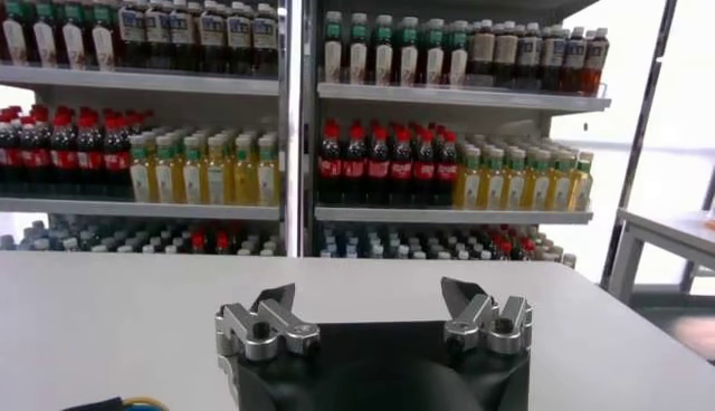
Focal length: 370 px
<question>Determine whether the spot at pixel (464, 160) or the spot at pixel (327, 105) is closer to the camera.</question>
<answer>spot at pixel (464, 160)</answer>
<question>Camera distance of the spot at pixel (541, 79) (centimetres)? Number only.</question>
<answer>112</answer>
<question>I'm wondering how far the spot at pixel (652, 65) is from the spot at pixel (478, 232). [centimetres] Number only.</question>
<answer>71</answer>
<question>How far does the camera sit from the spot at pixel (652, 65) (centimetres)? Number only.</question>
<answer>99</answer>
<question>Tell me if the spot at pixel (478, 232) is beyond 60 cm from the camera.</question>
<answer>yes</answer>
<question>Estimate how far from the lens the spot at pixel (494, 70) is. [centimetres] Number only.</question>
<answer>110</answer>
